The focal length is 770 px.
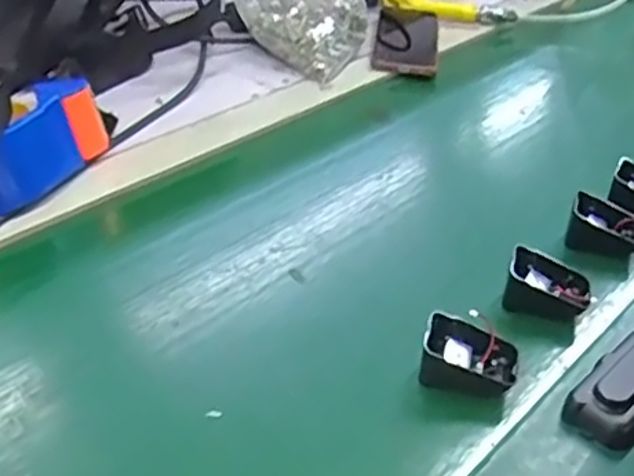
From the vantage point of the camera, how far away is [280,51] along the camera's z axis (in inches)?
35.42

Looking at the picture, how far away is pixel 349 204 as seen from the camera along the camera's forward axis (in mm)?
710

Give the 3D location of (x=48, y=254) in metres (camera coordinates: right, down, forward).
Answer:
(-0.232, 0.019, 0.748)

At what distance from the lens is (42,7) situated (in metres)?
0.901

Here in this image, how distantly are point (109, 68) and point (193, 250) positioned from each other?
12.09 inches

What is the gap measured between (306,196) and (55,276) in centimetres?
23.8

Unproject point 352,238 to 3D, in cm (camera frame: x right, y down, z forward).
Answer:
(3.3, 0.1, 66.6)

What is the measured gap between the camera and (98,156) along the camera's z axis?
73.6cm

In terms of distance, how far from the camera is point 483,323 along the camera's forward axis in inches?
21.02

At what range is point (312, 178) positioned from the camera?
0.745 meters

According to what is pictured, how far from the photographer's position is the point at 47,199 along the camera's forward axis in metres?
0.689

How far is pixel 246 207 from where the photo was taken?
0.716m

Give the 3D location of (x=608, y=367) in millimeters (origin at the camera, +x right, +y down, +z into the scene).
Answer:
(200, 89, 494)

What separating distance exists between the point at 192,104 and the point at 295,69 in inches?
5.13

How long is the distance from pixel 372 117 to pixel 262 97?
0.117 meters

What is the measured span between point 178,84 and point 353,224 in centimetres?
29.6

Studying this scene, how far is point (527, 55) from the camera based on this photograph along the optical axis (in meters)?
1.076
